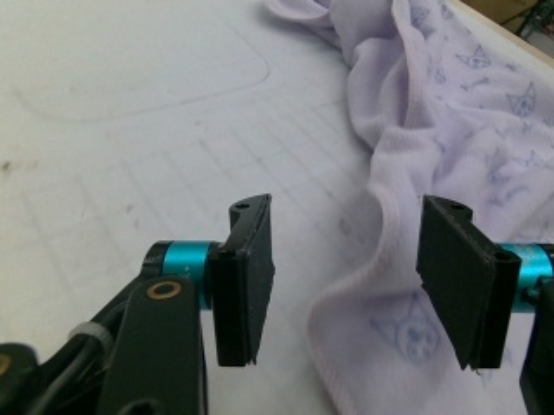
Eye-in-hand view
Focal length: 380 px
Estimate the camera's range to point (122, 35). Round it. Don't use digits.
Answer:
twenty-four centimetres
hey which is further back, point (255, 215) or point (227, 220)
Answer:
point (227, 220)
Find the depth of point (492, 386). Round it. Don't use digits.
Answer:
fourteen centimetres
